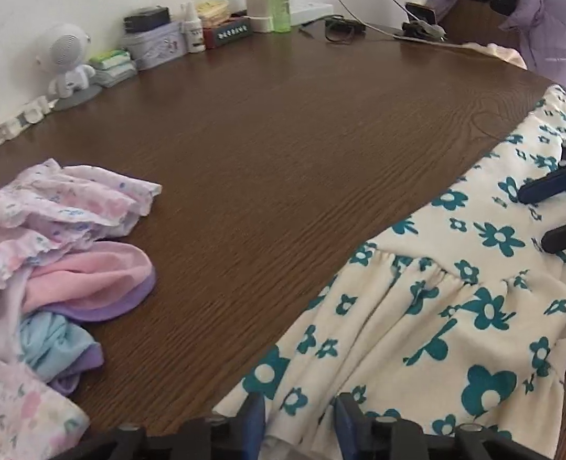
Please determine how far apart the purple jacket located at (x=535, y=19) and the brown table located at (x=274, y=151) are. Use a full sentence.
Going straight from the purple jacket located at (x=535, y=19) to the brown table located at (x=274, y=151) covers 92.8cm.
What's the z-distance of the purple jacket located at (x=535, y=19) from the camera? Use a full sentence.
The purple jacket located at (x=535, y=19) appears at a camera distance of 75.8cm.
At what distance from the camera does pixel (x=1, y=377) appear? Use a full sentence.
The camera sees pixel (x=1, y=377) at a depth of 15.6cm.
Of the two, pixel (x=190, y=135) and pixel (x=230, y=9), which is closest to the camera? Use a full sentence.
Weighing pixel (x=190, y=135) against pixel (x=230, y=9) for camera distance, the nearer is pixel (x=190, y=135).
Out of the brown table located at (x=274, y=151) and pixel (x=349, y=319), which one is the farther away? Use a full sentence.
Depth comparison of the brown table located at (x=274, y=151) and pixel (x=349, y=319): the farther is the brown table located at (x=274, y=151).
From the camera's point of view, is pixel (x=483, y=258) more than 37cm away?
no
